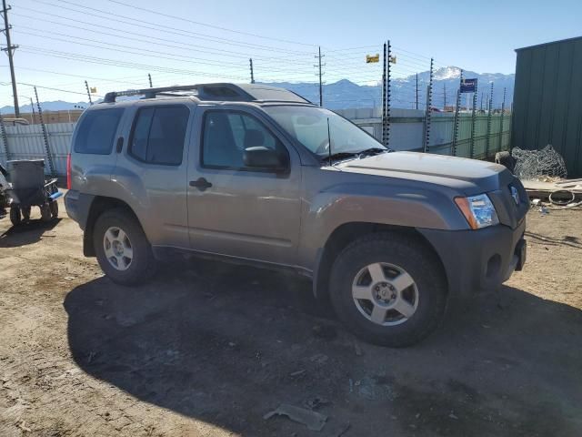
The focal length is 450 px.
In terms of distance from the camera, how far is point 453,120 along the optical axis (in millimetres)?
14328

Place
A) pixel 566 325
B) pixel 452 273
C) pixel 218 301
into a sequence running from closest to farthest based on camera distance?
1. pixel 452 273
2. pixel 566 325
3. pixel 218 301

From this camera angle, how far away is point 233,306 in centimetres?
435

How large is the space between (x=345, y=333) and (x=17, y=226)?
23.9 ft

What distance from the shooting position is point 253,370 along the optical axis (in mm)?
3219

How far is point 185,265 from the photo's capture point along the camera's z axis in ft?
18.4

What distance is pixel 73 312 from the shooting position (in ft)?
14.3

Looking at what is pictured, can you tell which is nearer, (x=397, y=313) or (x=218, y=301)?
(x=397, y=313)

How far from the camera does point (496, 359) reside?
3258mm

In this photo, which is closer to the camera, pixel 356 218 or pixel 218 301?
pixel 356 218

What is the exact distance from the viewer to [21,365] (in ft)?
11.2

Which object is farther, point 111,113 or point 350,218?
point 111,113

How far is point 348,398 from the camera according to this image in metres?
2.85

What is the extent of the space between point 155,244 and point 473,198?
307cm

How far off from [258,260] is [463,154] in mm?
13869

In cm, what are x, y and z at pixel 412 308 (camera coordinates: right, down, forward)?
(90, 67, 333)

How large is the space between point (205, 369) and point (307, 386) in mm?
778

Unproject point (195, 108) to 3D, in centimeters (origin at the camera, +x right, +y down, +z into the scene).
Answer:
(-90, -104, 425)

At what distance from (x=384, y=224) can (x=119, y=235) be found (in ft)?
9.76

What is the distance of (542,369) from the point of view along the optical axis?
122 inches

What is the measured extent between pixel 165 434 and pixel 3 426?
40.0 inches

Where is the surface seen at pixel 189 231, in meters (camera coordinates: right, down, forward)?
(-0.98, 0.13, 4.32)

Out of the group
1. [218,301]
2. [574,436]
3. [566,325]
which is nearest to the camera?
[574,436]
